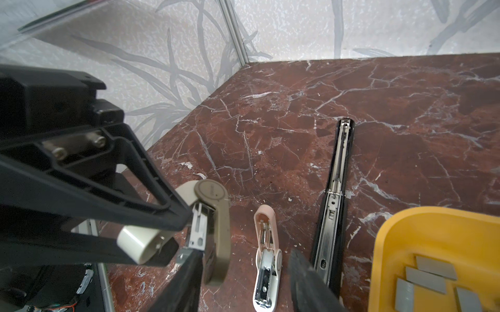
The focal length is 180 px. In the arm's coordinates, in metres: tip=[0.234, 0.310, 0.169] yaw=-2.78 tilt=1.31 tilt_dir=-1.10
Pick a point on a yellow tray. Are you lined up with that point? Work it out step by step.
Yellow tray: pixel (441, 243)
Going straight down, the gripper lands at: (295, 309)
Error right in the picture: about 0.152 m
Error up in the picture: about 0.035 m
Picture right, in the arm's axes = (cos(yaw), sin(yaw)) = (cos(-2.78), sin(-2.78)) = (-0.935, -0.354)
Picture up, in the arm's axes = (-sin(yaw), cos(yaw)) = (0.354, -0.935)
Move = error right * picture right + error up * picture up = 0.152 * (-0.935, -0.354) + 0.035 * (0.354, -0.935) = (-0.130, -0.087) m
Target = tip + move = (0.234, 0.310) + (-0.130, -0.087) = (0.104, 0.223) m
Distance to move = sqrt((-0.130)^2 + (-0.087)^2) = 0.156 m
Lined up (within 0.02 m)? 0.156 >= 0.02, so no
